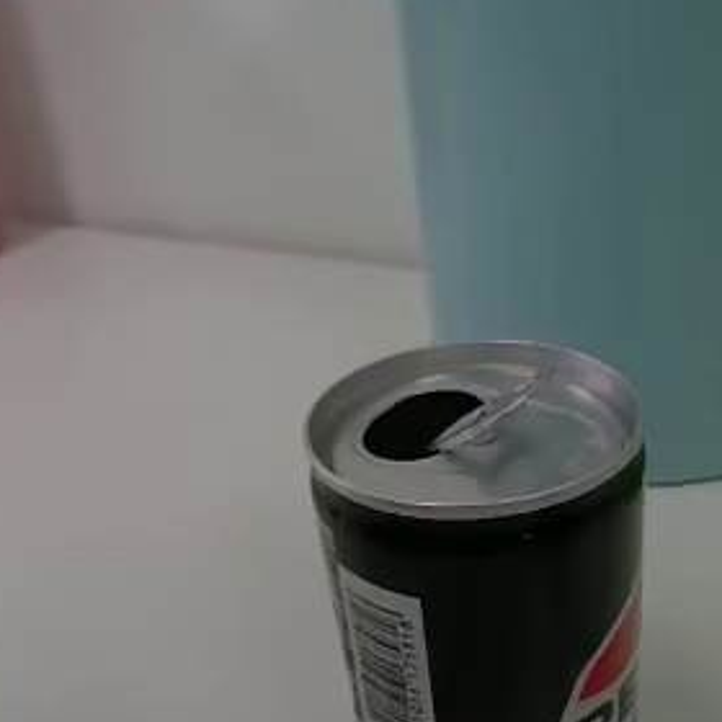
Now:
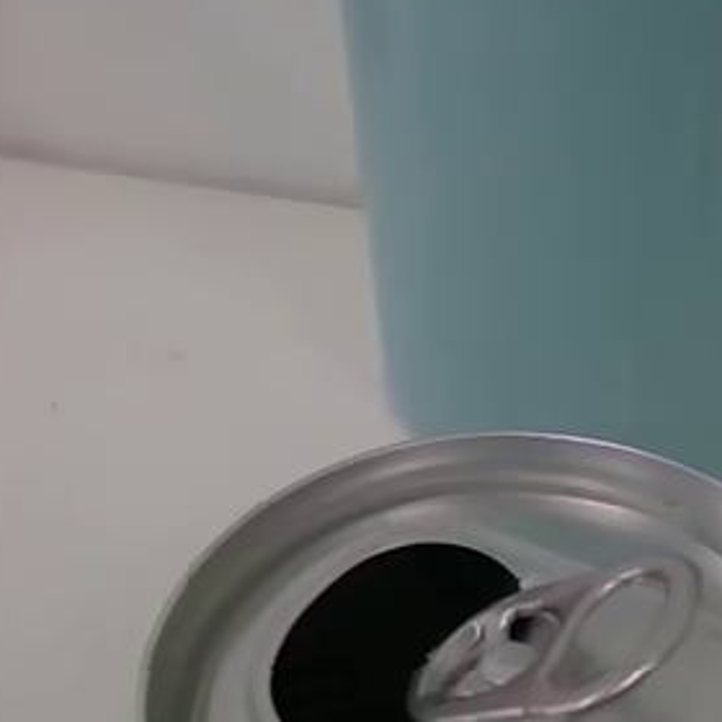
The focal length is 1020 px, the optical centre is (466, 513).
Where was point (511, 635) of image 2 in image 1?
[478, 421]
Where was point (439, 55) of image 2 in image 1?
[473, 153]
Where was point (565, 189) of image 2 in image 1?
[559, 241]
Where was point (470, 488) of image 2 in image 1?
[463, 369]
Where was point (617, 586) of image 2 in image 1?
[527, 398]
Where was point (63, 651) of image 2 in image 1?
[202, 568]
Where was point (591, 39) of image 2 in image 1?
[571, 141]
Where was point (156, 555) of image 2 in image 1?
[266, 509]
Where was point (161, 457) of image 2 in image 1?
[268, 447]
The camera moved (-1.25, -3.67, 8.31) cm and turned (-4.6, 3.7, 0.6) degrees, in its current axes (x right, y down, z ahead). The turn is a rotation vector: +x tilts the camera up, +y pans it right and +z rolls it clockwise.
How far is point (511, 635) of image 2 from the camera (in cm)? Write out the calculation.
In image 1: (478, 421)
Lens distortion: small
With the camera's turn undone = (478, 421) rotated by (4.6, -3.7, -0.6) degrees = (410, 338)
Disparity in y = 338 − 635 = -297 px
Pixels from centre = 338 − 513 = -175 px
Depth = (focal length × move down − pixels from centre × move ahead) / disparity = (1020 × (-3.67) − (-175) × 8.31) / (-297) = (-3743.4 − (-1454.25)) / (-297) = -2289.15 / (-297) = 7.7 cm
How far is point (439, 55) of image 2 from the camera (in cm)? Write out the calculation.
In image 1: (473, 153)
Lens distortion: small
With the camera's turn undone = (473, 153) rotated by (4.6, -3.7, -0.6) degrees = (402, 58)
Disparity in x = 402 − 439 = -37 px
Pixels from centre = 402 − 466 = -64 px
Depth = (focal length × move right − pixels from centre × move ahead) / disparity = (1020 × (-1.25) − (-64) × 8.31) / (-37) = (-1275 − (-531.84)) / (-37) = -743.16 / (-37) = 20.1 cm
